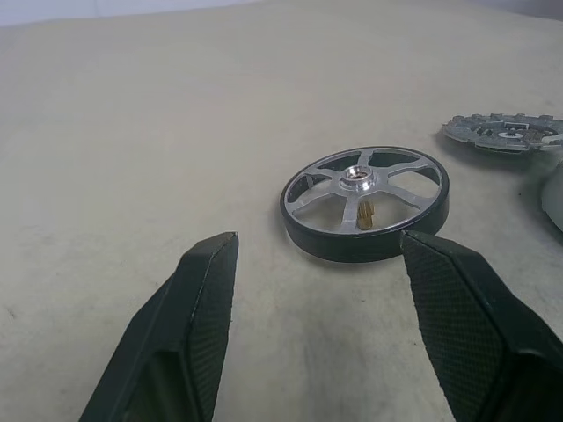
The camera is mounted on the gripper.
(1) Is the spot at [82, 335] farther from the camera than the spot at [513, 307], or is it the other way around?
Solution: spot at [82, 335]
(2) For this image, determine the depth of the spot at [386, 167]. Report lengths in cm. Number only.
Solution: 19.2
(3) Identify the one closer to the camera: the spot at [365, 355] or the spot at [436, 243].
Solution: spot at [436, 243]
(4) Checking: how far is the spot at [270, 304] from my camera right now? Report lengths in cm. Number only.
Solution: 14.5
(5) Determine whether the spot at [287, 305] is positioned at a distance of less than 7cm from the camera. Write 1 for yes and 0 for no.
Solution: 0
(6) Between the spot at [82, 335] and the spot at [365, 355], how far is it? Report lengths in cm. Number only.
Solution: 11.3
